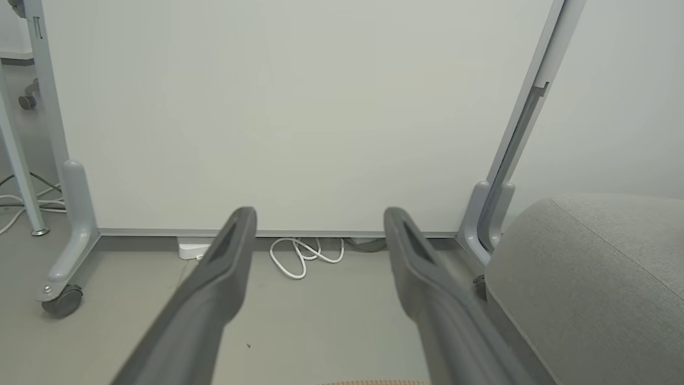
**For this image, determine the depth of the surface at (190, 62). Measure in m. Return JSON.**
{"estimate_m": 0.635}

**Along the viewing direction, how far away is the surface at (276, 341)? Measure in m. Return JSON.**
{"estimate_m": 0.663}

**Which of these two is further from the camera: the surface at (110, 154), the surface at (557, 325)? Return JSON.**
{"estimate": "surface at (110, 154)"}

